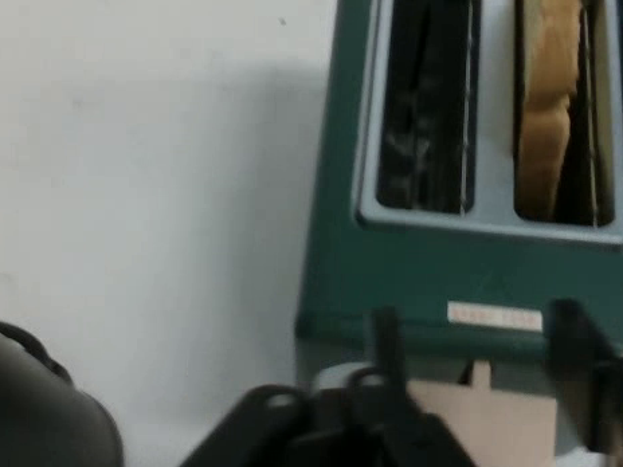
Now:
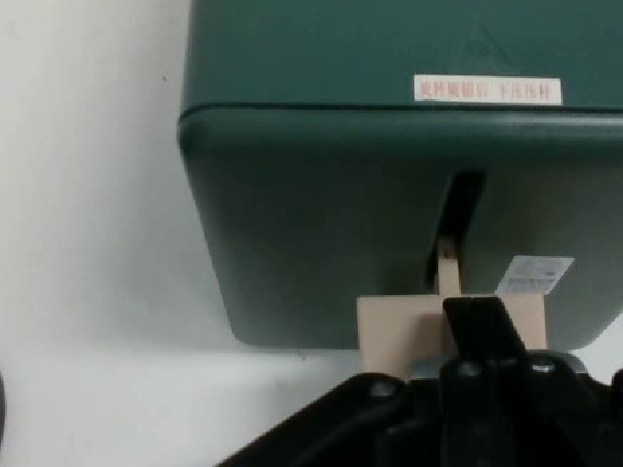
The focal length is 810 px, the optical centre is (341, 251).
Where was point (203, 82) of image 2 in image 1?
[312, 297]
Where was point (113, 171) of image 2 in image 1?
[214, 284]
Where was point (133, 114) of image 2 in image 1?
[232, 240]
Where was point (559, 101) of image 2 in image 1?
[539, 327]
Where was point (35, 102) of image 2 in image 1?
[158, 225]
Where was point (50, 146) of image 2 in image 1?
[167, 261]
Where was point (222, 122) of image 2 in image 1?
[323, 325]
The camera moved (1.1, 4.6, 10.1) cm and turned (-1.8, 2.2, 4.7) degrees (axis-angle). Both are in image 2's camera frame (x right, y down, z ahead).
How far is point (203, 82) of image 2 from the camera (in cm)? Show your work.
Same point in image 1: (312, 297)
Lens distortion: small
With the camera's turn undone = (312, 297) rotated by (1.8, -2.2, -4.7) degrees = (284, 275)
Parallax in y = 275 - 82 = 193 px
Pixels from centre = 275 - 251 = 24 px
Depth = (focal length * move down - pixels from centre * move ahead) / parallax = (810 * 4.6 - 24 * 10.1) / 193 = (3726 - 242.4) / 193 = 3483.6 / 193 = 18.0 cm
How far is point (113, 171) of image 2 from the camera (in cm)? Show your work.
Same point in image 1: (214, 284)
Lens distortion: small
With the camera's turn undone = (214, 284) rotated by (1.8, -2.2, -4.7) degrees = (184, 270)
Parallax in y = 270 - 171 = 99 px
Pixels from centre = 270 - 251 = 19 px
Depth = (focal length * move down - pixels from centre * move ahead) / parallax = (810 * 4.6 - 19 * 10.1) / 99 = (3726 - 191.9) / 99 = 3534.1 / 99 = 35.7 cm
